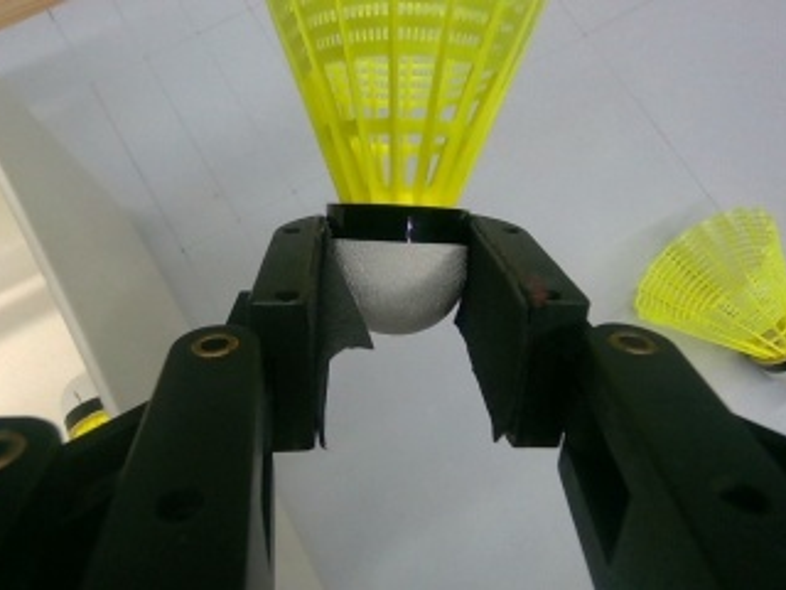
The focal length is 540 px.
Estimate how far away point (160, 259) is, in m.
0.25
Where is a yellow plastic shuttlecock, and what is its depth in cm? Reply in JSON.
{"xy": [718, 291], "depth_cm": 25.3}
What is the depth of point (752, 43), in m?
0.29
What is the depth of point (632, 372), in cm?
7.1
